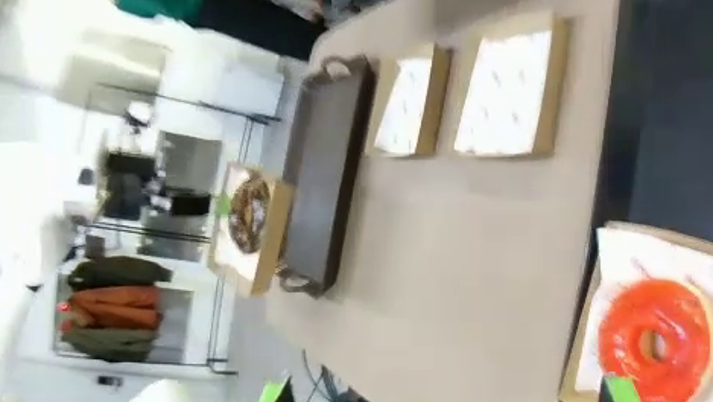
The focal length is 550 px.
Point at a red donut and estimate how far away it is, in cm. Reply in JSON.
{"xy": [671, 370], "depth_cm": 32.9}
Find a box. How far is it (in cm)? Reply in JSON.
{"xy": [400, 99], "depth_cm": 72.8}
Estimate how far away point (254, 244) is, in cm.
60.5
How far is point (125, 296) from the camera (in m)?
3.461
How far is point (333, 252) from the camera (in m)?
0.817
